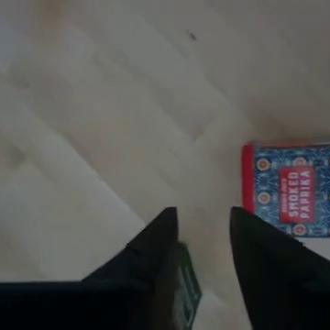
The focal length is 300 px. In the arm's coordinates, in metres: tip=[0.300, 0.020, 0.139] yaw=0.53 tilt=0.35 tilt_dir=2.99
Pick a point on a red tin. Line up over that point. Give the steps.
Red tin: pixel (309, 187)
Where the gripper would land: (235, 164)
Error right in the picture ≈ 0.051 m
Error up in the picture ≈ -0.007 m
Picture right, in the arm's axes = (cos(yaw), sin(yaw)) = (cos(0.53), sin(0.53)) = (0.863, 0.506)
Picture up, in the arm's axes = (-sin(yaw), cos(yaw)) = (-0.506, 0.863)
Move = error right * picture right + error up * picture up = 0.051 * (0.863, 0.506) + (-0.007) * (-0.506, 0.863) = (0.048, 0.020) m
New position = tip + move = (0.300, 0.020) + (0.048, 0.020) = (0.348, 0.040) m
Length of the move = sqrt(0.048^2 + 0.020^2) = 0.052 m
Already lined up (within 0.02 m)? 0.052 >= 0.02, so no
